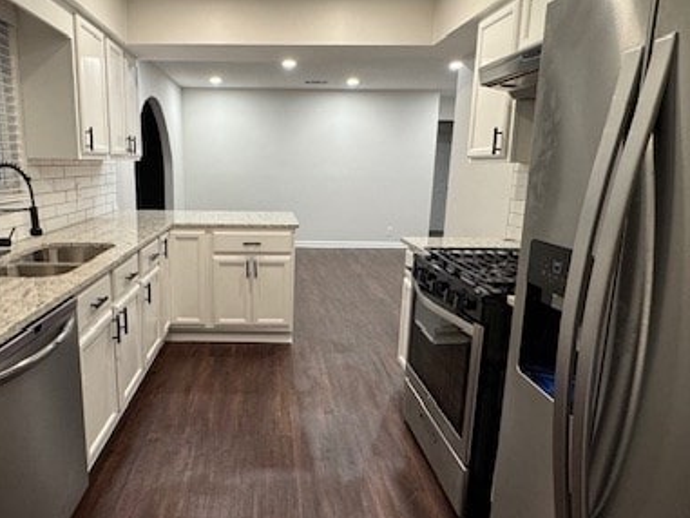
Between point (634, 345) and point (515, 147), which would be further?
point (515, 147)

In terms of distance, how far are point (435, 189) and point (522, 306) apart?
895 centimetres

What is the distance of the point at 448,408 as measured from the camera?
2078 mm

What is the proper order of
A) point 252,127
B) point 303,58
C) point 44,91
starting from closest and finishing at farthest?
1. point 44,91
2. point 303,58
3. point 252,127

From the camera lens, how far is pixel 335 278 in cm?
584

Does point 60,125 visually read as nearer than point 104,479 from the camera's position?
No

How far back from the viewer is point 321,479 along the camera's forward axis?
6.95ft

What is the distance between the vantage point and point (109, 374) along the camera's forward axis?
202 centimetres

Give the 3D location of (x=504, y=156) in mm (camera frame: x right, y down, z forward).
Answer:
(820, -559, 2807)

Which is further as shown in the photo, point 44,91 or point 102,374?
point 44,91

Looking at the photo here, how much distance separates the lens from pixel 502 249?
8.78ft

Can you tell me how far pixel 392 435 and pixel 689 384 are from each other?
1.90 meters

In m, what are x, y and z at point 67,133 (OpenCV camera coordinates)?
(-1.59, -0.72, 2.46)

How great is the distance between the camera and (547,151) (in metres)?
1.15

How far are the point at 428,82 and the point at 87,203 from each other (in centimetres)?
492

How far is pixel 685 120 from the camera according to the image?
81 cm

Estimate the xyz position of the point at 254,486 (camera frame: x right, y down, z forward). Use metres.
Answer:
(-0.41, 0.98, 2.01)

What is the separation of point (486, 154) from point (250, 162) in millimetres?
4976

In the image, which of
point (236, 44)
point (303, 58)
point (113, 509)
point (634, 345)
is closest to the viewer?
point (634, 345)

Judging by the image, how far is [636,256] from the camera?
87 centimetres

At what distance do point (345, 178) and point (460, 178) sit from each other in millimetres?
3837

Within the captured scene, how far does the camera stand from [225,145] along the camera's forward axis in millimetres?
7163

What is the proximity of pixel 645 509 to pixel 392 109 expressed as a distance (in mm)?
7128
